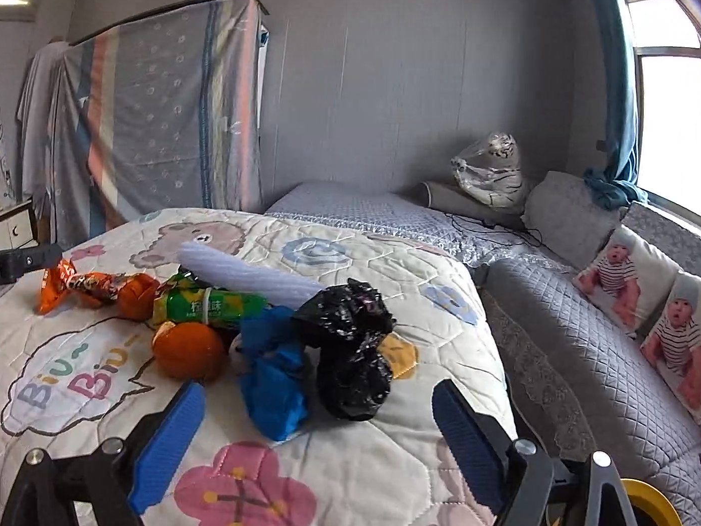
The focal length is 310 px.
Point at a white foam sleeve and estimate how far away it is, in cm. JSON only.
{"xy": [250, 275], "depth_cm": 26.0}
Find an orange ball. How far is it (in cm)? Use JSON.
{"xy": [189, 350], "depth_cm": 23.1}
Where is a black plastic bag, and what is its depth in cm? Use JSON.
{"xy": [353, 348], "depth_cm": 19.6}
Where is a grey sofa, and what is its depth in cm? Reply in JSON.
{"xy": [571, 333], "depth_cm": 59.4}
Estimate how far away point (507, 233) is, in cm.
142.7
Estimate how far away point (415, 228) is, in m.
1.16
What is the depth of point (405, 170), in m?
1.87
